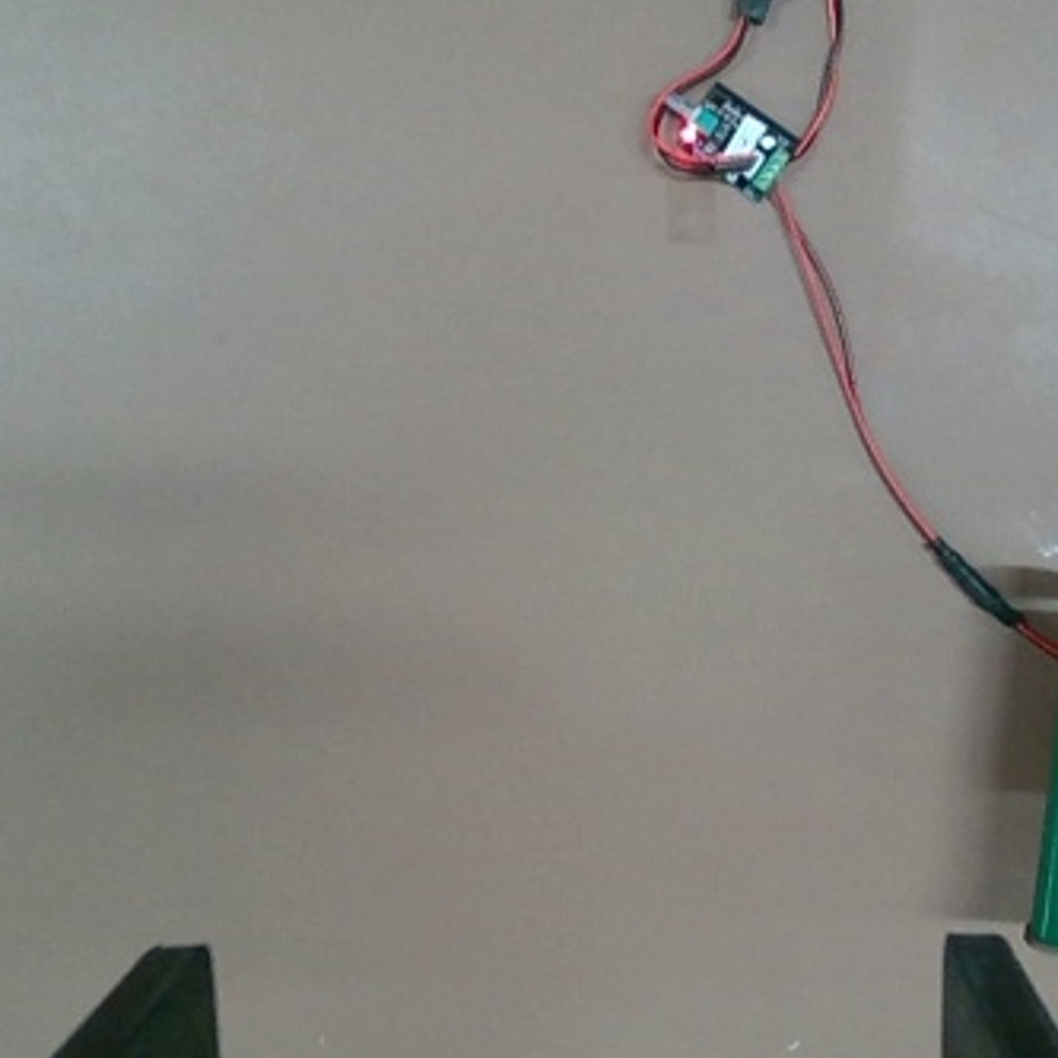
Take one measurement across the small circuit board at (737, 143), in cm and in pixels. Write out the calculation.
True size ~ 5.1 cm
Endpoints: (693, 110), (780, 174)
Apparent size = sqrt((780 - 693)**2 + (174 - 110)**2) = 108 px
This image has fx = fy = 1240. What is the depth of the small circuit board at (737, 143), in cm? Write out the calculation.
Distance from the camera = focal length * true size / apparent size = 1240 * 5.1 / 108 = 58.6 cm
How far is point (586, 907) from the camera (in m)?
0.642
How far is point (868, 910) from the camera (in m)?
0.646
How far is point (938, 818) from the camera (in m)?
0.639
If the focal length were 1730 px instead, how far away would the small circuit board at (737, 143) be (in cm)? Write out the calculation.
Distance from the camera = focal length * true size / apparent size = 1730 * 5.1 / 108 = 81.7 cm
